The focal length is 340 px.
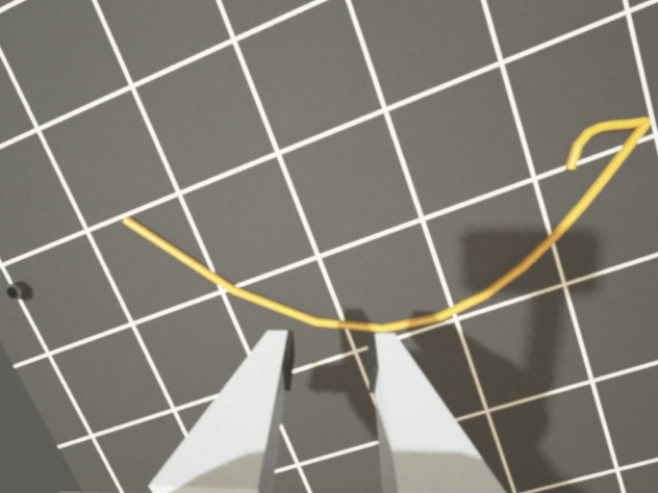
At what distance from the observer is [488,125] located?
0.159 meters

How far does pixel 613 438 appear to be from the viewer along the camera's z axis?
182 millimetres

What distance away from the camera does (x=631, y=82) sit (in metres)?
0.152

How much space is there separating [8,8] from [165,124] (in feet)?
0.299

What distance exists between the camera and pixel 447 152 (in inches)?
6.40

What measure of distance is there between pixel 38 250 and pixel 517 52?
10.28 inches

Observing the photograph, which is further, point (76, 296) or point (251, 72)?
point (76, 296)

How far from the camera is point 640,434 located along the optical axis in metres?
0.180

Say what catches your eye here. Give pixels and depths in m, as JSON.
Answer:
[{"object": "nut", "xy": [14, 293], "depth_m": 0.188}]

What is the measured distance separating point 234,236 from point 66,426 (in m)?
0.158

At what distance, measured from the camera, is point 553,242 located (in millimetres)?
163

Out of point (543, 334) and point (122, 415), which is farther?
point (122, 415)

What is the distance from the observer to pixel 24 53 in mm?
168

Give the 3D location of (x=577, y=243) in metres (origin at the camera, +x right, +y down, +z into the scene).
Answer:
(0.121, -0.001, 0.166)

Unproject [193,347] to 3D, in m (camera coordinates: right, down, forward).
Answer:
(-0.075, 0.056, 0.189)

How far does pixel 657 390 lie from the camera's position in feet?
0.576

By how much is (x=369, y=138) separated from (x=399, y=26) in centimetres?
5.1
